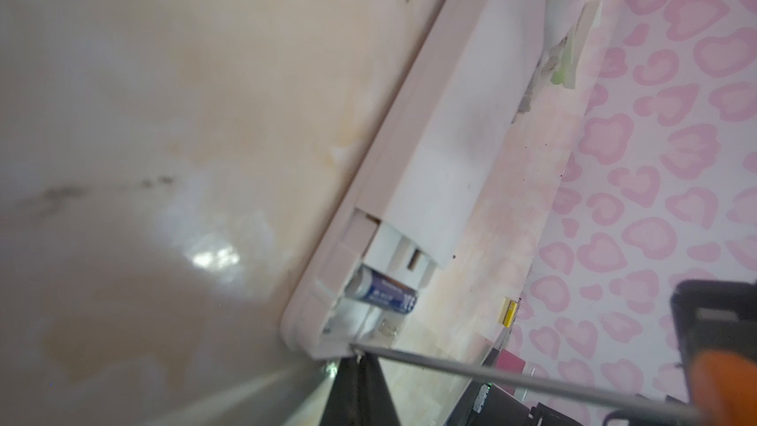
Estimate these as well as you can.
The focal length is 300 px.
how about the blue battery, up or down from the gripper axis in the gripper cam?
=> Up
